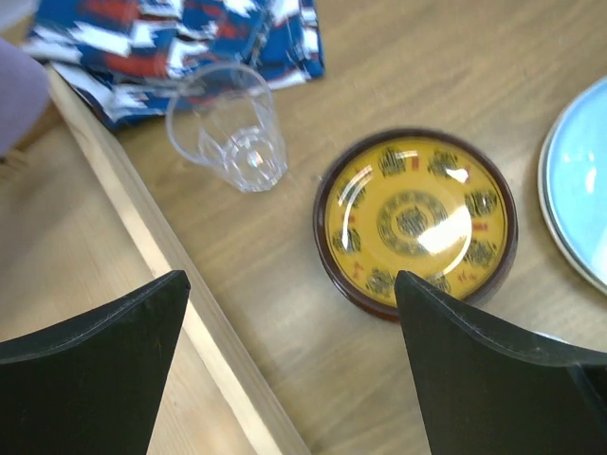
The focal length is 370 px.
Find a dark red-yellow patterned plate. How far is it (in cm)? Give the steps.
Position in the image: (413, 201)
Edges: (316, 240), (512, 200)
Apparent size = √((512 − 316)² + (240 − 200)²) = 200 px
True size ≈ 15.1 cm
Depth = focal length × true size ÷ apparent size = 370 × 15.1 ÷ 200 = 27.9 cm
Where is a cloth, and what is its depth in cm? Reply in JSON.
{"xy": [125, 52], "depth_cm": 35.9}
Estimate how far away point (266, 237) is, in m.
0.342
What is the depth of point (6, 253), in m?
0.384
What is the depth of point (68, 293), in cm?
36.0
